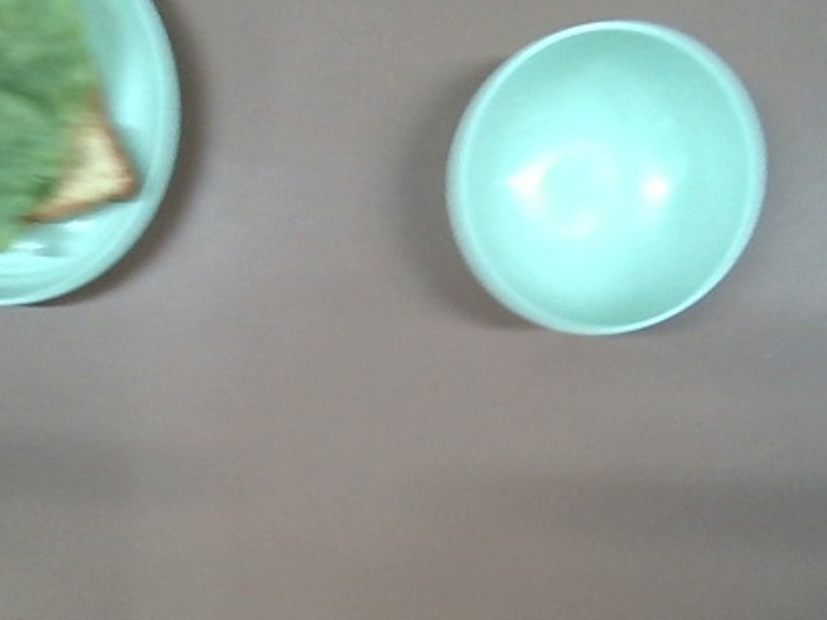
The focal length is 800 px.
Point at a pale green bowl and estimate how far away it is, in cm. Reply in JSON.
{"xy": [606, 159], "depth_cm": 39.5}
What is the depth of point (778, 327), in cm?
41.2
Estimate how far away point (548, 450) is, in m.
0.432
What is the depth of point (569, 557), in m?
0.441
